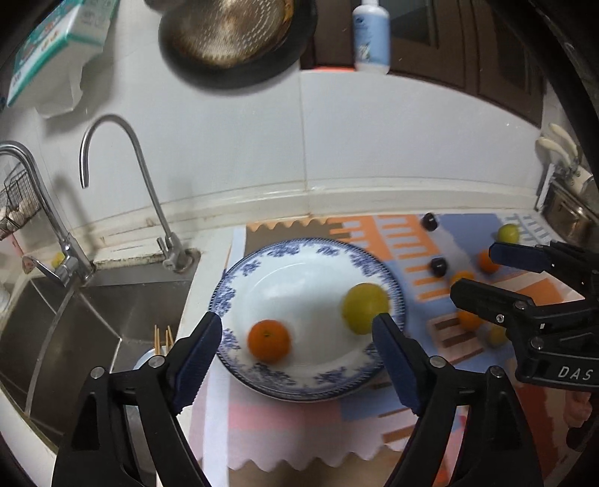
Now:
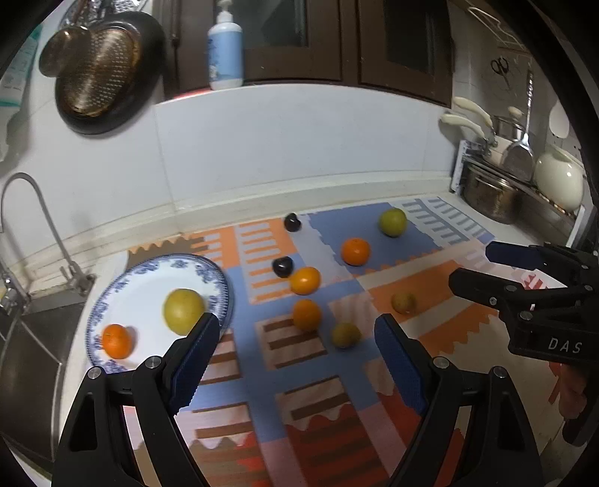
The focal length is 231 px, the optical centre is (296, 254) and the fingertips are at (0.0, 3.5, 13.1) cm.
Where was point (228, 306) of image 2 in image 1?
[404, 304]
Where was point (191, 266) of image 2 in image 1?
[343, 255]
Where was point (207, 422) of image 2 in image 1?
[392, 425]
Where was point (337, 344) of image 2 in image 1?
[491, 343]
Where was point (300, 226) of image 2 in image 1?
[436, 226]
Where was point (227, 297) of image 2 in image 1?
[400, 294]
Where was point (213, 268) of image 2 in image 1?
[372, 260]
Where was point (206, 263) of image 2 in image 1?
[362, 254]
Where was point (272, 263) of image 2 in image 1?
[429, 262]
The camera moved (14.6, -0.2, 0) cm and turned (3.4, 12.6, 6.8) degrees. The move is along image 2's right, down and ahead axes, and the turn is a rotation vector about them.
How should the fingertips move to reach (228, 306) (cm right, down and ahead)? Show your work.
Match in image 1: (404, 304)
Lens distortion: too large to triangulate
Depth by eye ≈ 24.2 cm
Right of the camera ≈ -7.4 cm
Down from the camera ≈ 5.8 cm
From the fingertips = (right, down, depth) - fingertips = (-7.4, 5.8, 24.2) - (0.0, 3.5, 13.1) = (-7.4, 2.3, 11.1) cm
Between the fingers? no
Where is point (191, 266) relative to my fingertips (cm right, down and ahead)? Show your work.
Match in image 1: (343, 255)
Lens distortion: too large to triangulate
Depth by eye ≈ 30.5 cm
Right of the camera ≈ -15.1 cm
Down from the camera ≈ 1.7 cm
From the fingertips = (right, down, depth) - fingertips = (-15.1, 1.7, 30.5) - (0.0, 3.5, 13.1) = (-15.1, -1.8, 17.4) cm
Between the fingers? no
